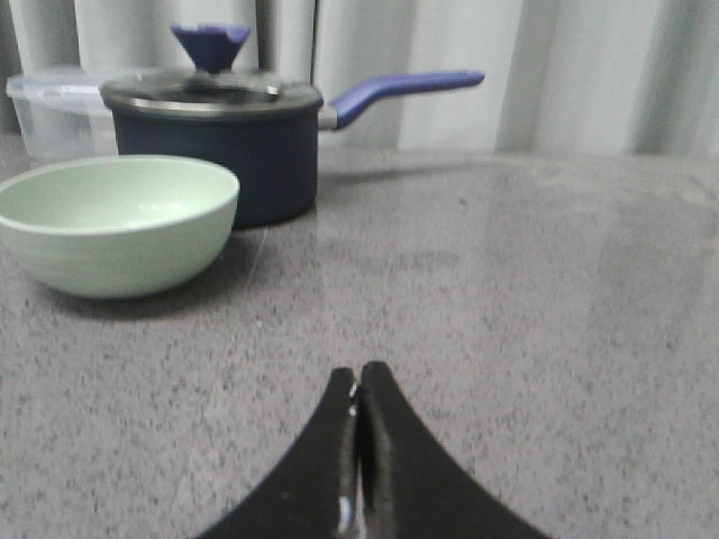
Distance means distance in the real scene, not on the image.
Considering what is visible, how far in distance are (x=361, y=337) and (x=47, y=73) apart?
1.663 ft

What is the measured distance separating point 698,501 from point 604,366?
0.081 meters

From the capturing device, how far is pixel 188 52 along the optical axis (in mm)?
427

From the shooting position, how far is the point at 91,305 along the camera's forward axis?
314 millimetres

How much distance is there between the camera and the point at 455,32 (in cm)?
61.7

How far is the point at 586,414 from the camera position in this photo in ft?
0.799

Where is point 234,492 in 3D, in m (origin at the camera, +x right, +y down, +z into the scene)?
(-0.044, 0.085, 0.200)

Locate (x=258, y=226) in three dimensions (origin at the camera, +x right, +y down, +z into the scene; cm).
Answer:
(-7.5, -2.4, 43.0)

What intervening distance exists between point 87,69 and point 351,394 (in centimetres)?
65.9

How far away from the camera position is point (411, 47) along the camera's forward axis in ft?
2.052

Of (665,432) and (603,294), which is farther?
(603,294)

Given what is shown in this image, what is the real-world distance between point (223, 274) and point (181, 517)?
18.3cm

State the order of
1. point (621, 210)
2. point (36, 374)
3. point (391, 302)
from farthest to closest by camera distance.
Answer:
point (621, 210) → point (391, 302) → point (36, 374)

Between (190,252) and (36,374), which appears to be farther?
(190,252)

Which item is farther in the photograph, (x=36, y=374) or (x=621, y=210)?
(x=621, y=210)

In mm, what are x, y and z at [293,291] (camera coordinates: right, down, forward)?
(-38, 21, 336)

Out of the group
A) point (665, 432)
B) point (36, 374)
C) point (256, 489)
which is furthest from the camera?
point (36, 374)

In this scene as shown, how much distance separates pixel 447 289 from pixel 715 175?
1.439 ft

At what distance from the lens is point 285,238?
409 mm

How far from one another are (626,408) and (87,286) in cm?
26.8

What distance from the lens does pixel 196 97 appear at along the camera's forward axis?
1.314ft

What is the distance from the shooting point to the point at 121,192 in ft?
1.255

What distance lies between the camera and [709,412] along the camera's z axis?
0.248 m
